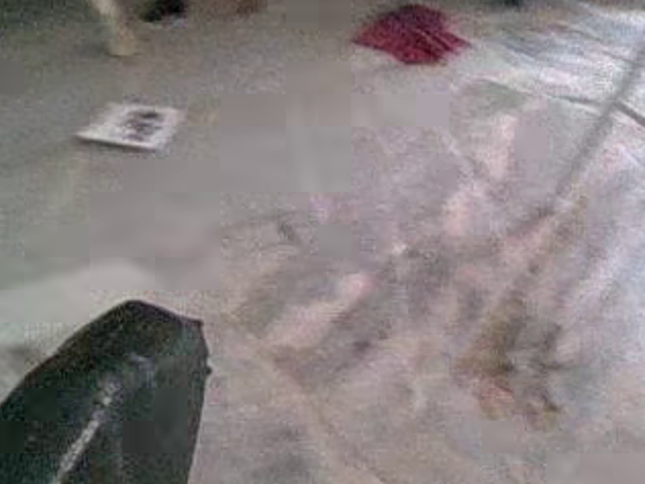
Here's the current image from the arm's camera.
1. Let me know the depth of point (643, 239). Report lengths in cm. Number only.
123.5
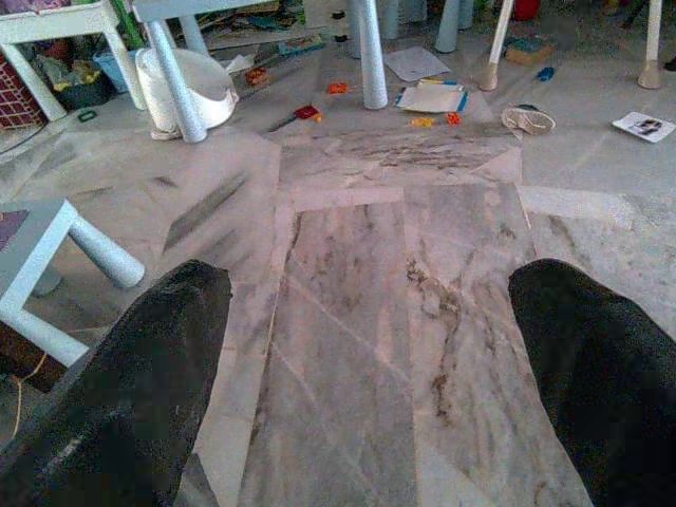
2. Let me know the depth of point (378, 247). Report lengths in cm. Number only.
108.8
